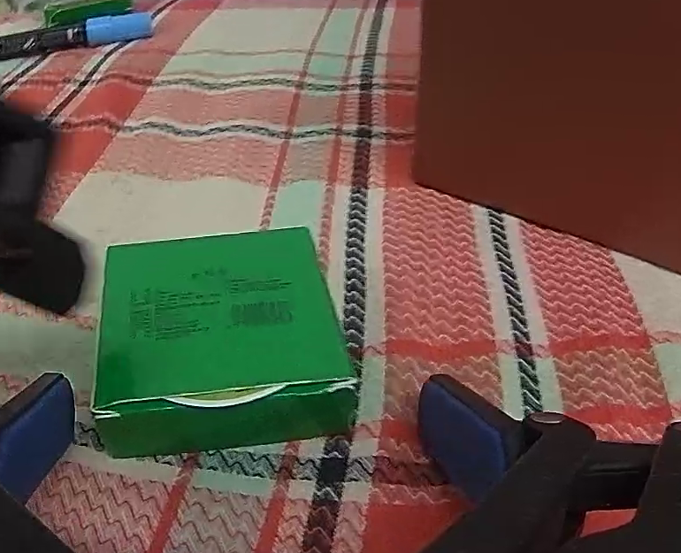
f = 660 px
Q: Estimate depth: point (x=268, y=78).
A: 12.1 inches
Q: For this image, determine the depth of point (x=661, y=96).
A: 6.5 inches
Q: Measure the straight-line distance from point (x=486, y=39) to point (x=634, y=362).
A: 4.0 inches
